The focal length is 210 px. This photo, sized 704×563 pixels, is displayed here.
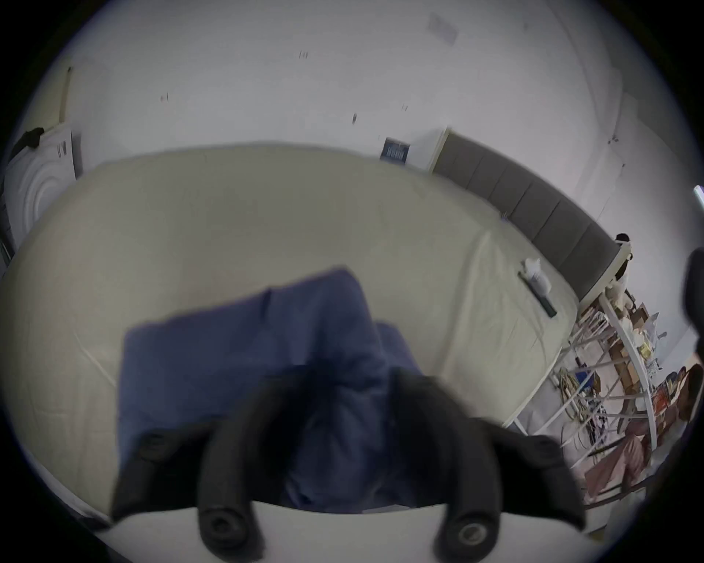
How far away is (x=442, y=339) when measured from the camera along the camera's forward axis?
242 millimetres

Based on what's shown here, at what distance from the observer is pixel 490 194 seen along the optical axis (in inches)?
32.84

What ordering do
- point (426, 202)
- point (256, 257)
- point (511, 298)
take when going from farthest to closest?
point (426, 202)
point (511, 298)
point (256, 257)

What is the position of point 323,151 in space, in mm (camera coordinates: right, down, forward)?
(-129, -585, 804)

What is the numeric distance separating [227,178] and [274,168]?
14.7 cm

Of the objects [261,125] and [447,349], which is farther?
[261,125]

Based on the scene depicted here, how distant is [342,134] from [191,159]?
76.6 centimetres

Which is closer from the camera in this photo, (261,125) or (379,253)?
(379,253)

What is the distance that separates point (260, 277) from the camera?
0.231 metres

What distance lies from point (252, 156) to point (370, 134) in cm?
73.1

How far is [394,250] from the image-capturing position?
34.8 centimetres

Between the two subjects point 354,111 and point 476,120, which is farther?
point 476,120

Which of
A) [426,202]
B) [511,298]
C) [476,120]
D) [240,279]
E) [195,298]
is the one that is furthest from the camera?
[476,120]

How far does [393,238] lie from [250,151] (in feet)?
2.066

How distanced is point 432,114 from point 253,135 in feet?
3.418

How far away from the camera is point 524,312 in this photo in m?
0.351

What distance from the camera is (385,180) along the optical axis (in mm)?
652

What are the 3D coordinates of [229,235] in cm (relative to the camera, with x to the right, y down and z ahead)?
(-17.8, -6.7, 26.3)

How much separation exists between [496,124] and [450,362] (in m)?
1.901

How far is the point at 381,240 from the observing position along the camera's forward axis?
1.178ft

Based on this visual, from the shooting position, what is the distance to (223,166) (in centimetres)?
44.7

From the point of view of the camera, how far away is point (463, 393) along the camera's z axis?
193 mm

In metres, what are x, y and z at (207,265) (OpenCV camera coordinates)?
(-0.179, -0.020, 0.217)
